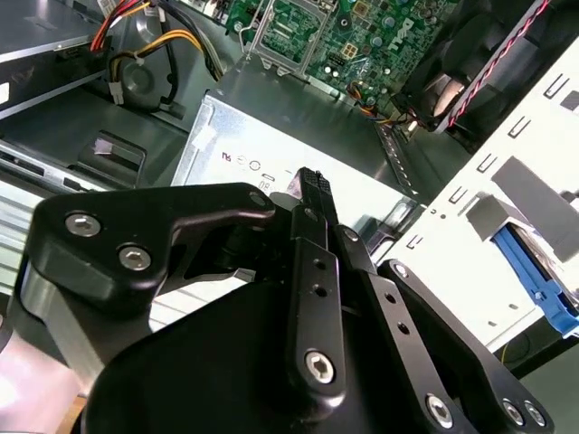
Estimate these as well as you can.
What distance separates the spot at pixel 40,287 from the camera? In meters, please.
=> ~0.071 meters
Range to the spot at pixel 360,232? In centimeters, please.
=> ~23.0 centimeters
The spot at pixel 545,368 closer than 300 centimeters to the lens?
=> yes
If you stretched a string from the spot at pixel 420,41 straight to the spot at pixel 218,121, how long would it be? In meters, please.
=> ~0.199 meters
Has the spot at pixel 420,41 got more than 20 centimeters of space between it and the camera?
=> yes
